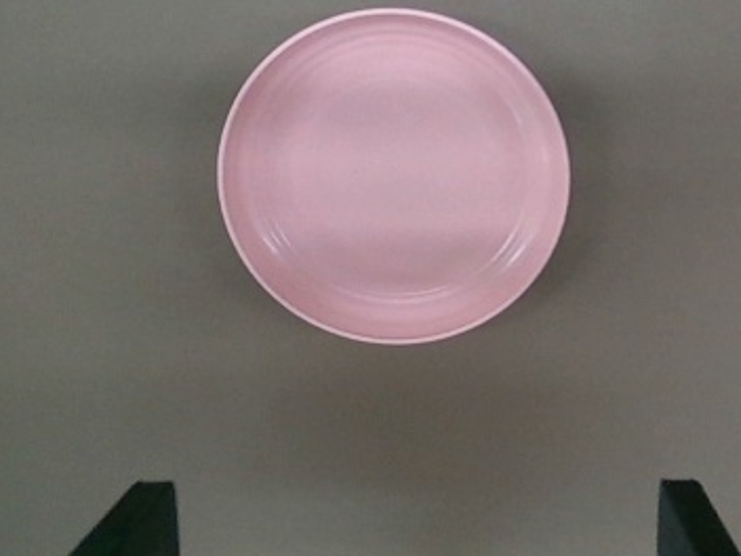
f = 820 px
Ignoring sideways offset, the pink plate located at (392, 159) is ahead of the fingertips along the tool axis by 32 centimetres.
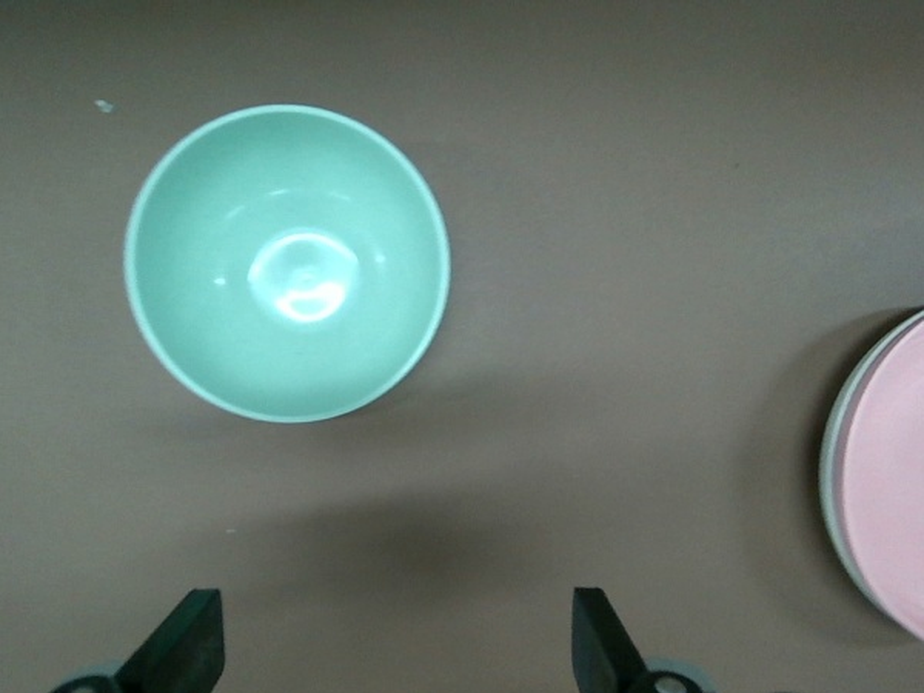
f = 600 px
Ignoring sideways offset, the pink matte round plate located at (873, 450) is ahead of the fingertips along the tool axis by 18 centimetres.
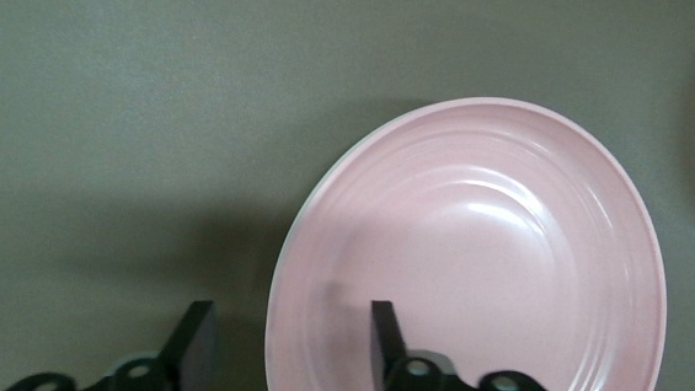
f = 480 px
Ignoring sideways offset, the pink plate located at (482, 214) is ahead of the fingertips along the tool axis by 8 centimetres.
